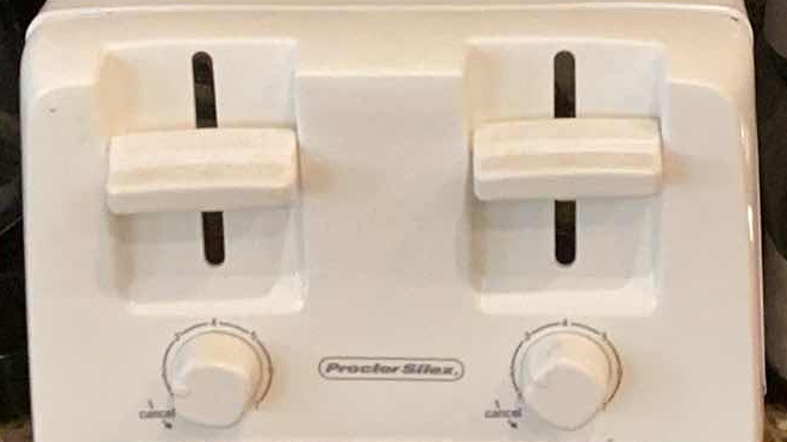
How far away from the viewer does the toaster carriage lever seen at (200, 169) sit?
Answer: 97 cm
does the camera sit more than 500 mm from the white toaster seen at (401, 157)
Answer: Yes
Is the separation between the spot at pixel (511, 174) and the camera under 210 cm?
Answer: Yes
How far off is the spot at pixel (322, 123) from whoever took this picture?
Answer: 98 cm
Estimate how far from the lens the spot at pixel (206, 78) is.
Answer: 99 cm
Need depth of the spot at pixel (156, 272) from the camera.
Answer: 100 cm
